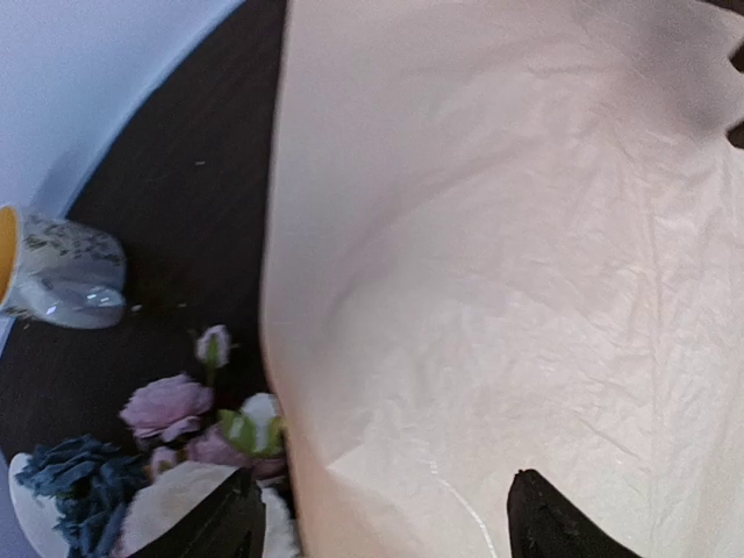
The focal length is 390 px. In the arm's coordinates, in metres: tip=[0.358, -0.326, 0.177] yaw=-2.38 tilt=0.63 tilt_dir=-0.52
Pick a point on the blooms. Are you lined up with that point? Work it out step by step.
Blooms: at (169, 407)
Going straight down, the gripper lands at: (434, 414)
Gap right in the picture ≈ -0.167 m
Gap up in the picture ≈ -0.001 m
Picture right, in the arm's axes = (cos(yaw), sin(yaw)) = (cos(-2.38), sin(-2.38)) = (-0.724, -0.690)
Picture up, in the arm's axes = (-sin(yaw), cos(yaw)) = (0.690, -0.724)
Move = gap right · picture right + gap up · picture up = -0.167 · (-0.724, -0.690) + (-0.001) · (0.690, -0.724) = (0.120, 0.116) m
New position = tip + move = (0.358, -0.326) + (0.120, 0.116) = (0.478, -0.210) m
Length of the move = √(0.120² + 0.116²) = 0.167 m
Lined up (within 0.02 m)? 0.167 ≥ 0.02, so no
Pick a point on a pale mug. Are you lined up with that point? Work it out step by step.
Pale mug: at (64, 280)
Going straight down, the gripper lands at: (434, 414)
Gap right in the picture ≈ -0.246 m
Gap up in the picture ≈ 0.080 m
Picture right, in the arm's axes = (cos(yaw), sin(yaw)) = (cos(-2.38), sin(-2.38)) = (-0.724, -0.690)
Picture up, in the arm's axes = (-sin(yaw), cos(yaw)) = (0.690, -0.724)
Move = gap right · picture right + gap up · picture up = -0.246 · (-0.724, -0.690) + 0.080 · (0.690, -0.724) = (0.233, 0.112) m
New position = tip + move = (0.358, -0.326) + (0.233, 0.112) = (0.591, -0.214) m
Length of the move = √(0.233² + 0.112²) = 0.259 m
Lined up (within 0.02 m)? 0.259 ≥ 0.02, so no
